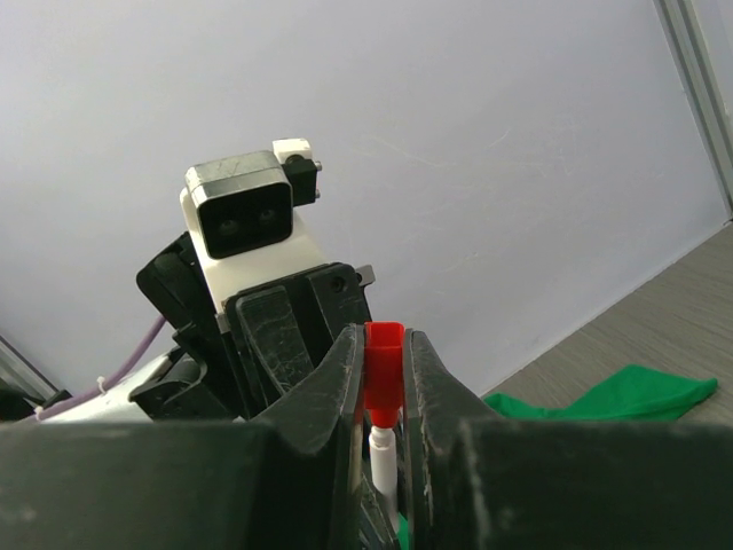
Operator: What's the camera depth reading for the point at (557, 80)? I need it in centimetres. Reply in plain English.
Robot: Along the camera's viewing axis, the point at (557, 80) is 69.1 centimetres out.
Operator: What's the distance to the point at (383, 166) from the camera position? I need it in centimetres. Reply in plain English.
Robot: By my estimate, the point at (383, 166) is 68.5 centimetres from the camera.
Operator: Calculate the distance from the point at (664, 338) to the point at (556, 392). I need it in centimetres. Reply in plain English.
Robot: A straight line from the point at (664, 338) to the point at (556, 392) would be 15.4 centimetres long.
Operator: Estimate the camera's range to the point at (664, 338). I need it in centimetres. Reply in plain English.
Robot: The point at (664, 338) lies at roughly 61.3 centimetres from the camera.
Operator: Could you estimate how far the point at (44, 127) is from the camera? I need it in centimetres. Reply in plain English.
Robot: The range from the camera to the point at (44, 127) is 61.3 centimetres.
